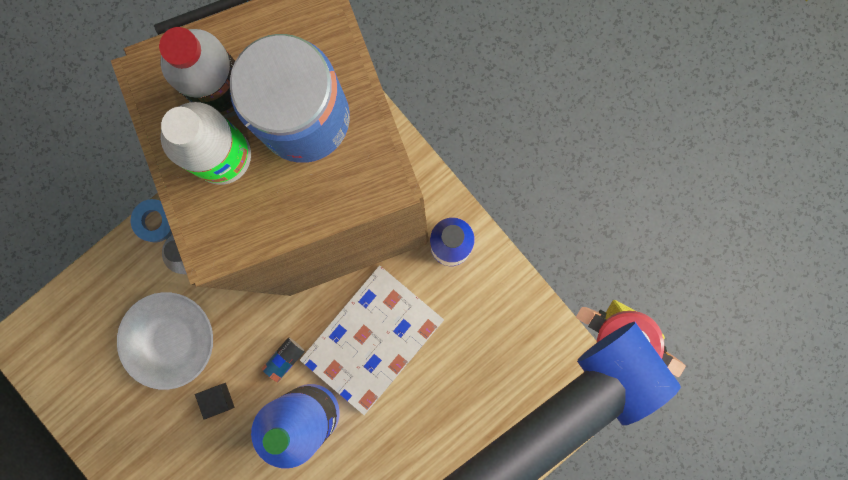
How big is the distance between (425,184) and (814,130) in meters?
1.14

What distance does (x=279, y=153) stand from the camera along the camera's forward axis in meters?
0.85

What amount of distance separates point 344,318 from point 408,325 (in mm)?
97

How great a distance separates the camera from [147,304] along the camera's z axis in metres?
1.42

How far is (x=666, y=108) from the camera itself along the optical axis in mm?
2156

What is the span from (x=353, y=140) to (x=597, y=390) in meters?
0.32

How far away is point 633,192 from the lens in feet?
7.03

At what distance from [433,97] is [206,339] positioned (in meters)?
0.95

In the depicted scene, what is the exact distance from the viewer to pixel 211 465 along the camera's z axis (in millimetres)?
1424

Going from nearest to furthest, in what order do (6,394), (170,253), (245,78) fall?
(245,78), (170,253), (6,394)

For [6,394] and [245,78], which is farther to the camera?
[6,394]

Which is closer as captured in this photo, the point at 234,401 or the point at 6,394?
the point at 234,401

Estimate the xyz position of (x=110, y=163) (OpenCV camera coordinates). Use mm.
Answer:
(-717, -175, 2165)

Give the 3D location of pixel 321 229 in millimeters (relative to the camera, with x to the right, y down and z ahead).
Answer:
(-95, -10, 881)

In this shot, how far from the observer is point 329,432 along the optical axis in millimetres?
1313

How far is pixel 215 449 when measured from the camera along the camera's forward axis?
4.677ft

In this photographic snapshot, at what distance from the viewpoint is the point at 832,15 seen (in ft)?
7.11

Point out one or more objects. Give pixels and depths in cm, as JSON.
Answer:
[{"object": "bottle", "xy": [295, 425], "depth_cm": 115.7}]
